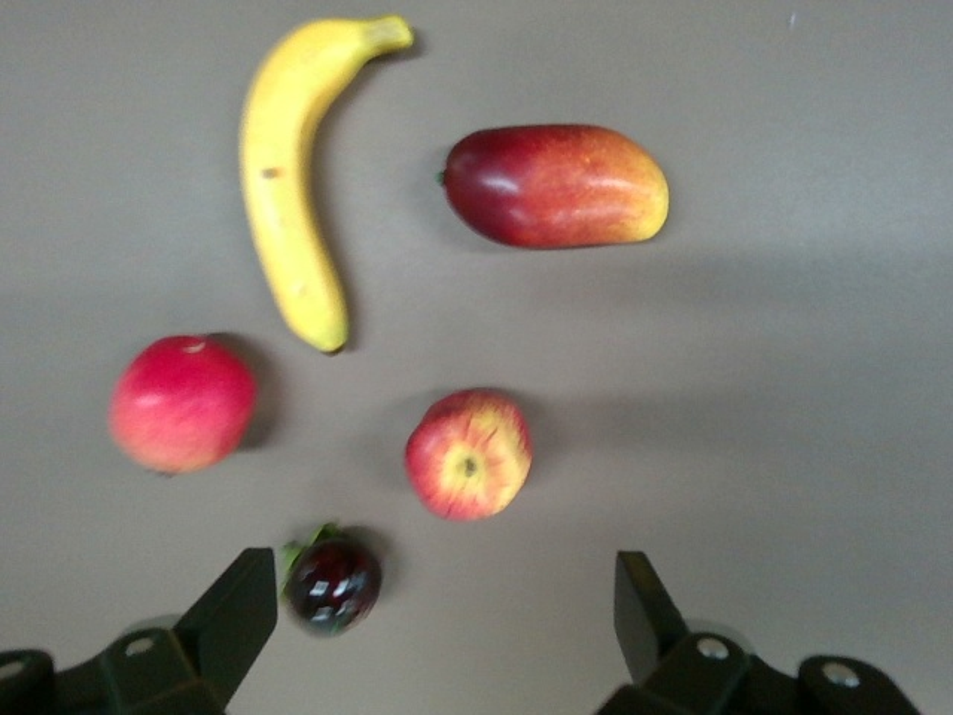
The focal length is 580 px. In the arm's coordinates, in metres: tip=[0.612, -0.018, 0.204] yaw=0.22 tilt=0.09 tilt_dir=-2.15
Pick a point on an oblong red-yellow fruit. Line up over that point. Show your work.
Oblong red-yellow fruit: at (557, 185)
Where the gripper would land: (479, 437)
Error right in the picture: about 0.043 m
Error up in the picture: about 0.131 m
Picture right, in the arm's axes = (cos(yaw), sin(yaw)) = (cos(0.22), sin(0.22)) = (0.976, 0.218)
Picture up, in the arm's axes = (-sin(yaw), cos(yaw)) = (-0.218, 0.976)
Move = error right * picture right + error up * picture up = 0.043 * (0.976, 0.218) + 0.131 * (-0.218, 0.976) = (0.013, 0.137) m
Target = tip + move = (0.612, -0.018) + (0.013, 0.137) = (0.625, 0.119) m
Length of the move = sqrt(0.013^2 + 0.137^2) = 0.138 m
Lined up already (within 0.02 m)? 0.138 >= 0.02, so no
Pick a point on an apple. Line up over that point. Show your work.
Apple: at (468, 453)
Where the gripper would land: (479, 437)
Error right in the picture: about -0.006 m
Error up in the picture: about -0.009 m
Picture right, in the arm's axes = (cos(yaw), sin(yaw)) = (cos(0.22), sin(0.22)) = (0.976, 0.218)
Picture up, in the arm's axes = (-sin(yaw), cos(yaw)) = (-0.218, 0.976)
Move = error right * picture right + error up * picture up = -0.006 * (0.976, 0.218) + (-0.009) * (-0.218, 0.976) = (-0.004, -0.010) m
Target = tip + move = (0.612, -0.018) + (-0.004, -0.010) = (0.608, -0.028) m
Length of the move = sqrt((-0.004)^2 + (-0.010)^2) = 0.011 m
Lined up already (within 0.02 m)? 0.011 < 0.02, so yes
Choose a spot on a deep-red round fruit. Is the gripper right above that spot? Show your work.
Deep-red round fruit: at (182, 401)
Where the gripper would land: (479, 437)
Error right in the picture: about -0.163 m
Error up in the picture: about 0.023 m
Picture right, in the arm's axes = (cos(yaw), sin(yaw)) = (cos(0.22), sin(0.22)) = (0.976, 0.218)
Picture up, in the arm's axes = (-sin(yaw), cos(yaw)) = (-0.218, 0.976)
Move = error right * picture right + error up * picture up = -0.163 * (0.976, 0.218) + 0.023 * (-0.218, 0.976) = (-0.164, -0.013) m
Target = tip + move = (0.612, -0.018) + (-0.164, -0.013) = (0.448, -0.031) m
Length of the move = sqrt((-0.164)^2 + (-0.013)^2) = 0.165 m
Lined up (within 0.02 m)? 0.165 >= 0.02, so no
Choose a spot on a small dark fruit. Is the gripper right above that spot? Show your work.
Small dark fruit: at (331, 581)
Where the gripper would land: (479, 437)
Error right in the picture: about -0.094 m
Error up in the picture: about -0.096 m
Picture right, in the arm's axes = (cos(yaw), sin(yaw)) = (cos(0.22), sin(0.22)) = (0.976, 0.218)
Picture up, in the arm's axes = (-sin(yaw), cos(yaw)) = (-0.218, 0.976)
Move = error right * picture right + error up * picture up = -0.094 * (0.976, 0.218) + (-0.096) * (-0.218, 0.976) = (-0.071, -0.114) m
Target = tip + move = (0.612, -0.018) + (-0.071, -0.114) = (0.541, -0.132) m
Length of the move = sqrt((-0.071)^2 + (-0.114)^2) = 0.134 m
Lined up (within 0.02 m)? 0.134 >= 0.02, so no
